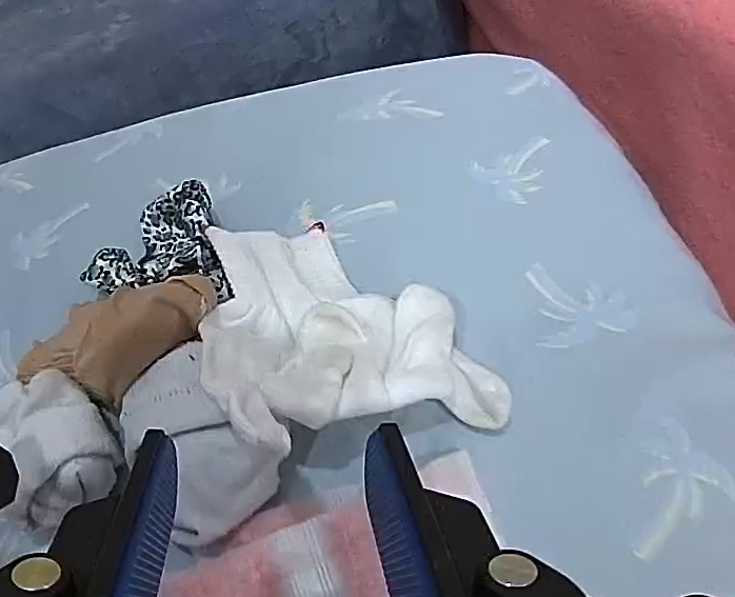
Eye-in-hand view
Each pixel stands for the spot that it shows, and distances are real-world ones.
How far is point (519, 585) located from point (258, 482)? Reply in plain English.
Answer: approx 0.136 metres
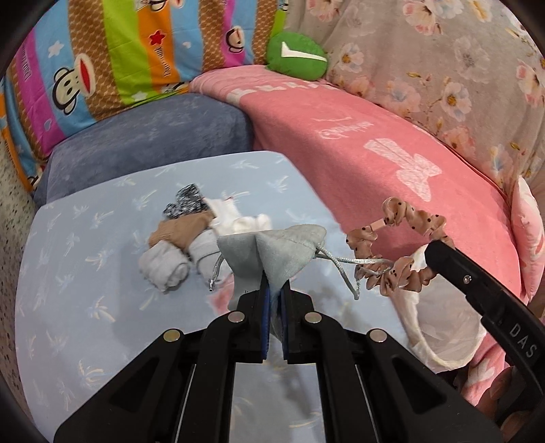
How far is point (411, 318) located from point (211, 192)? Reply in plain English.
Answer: approx 0.377 metres
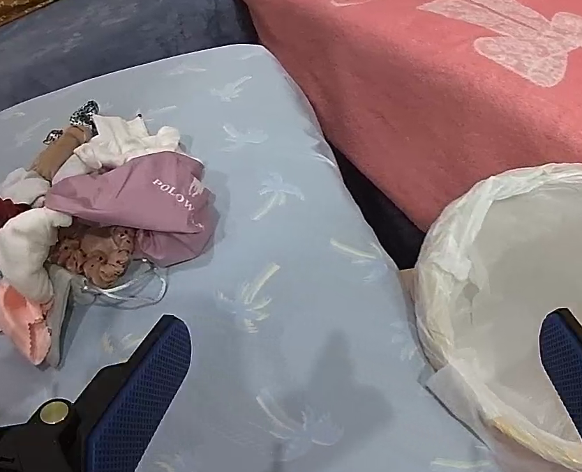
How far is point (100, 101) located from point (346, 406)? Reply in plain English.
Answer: approx 0.427 metres
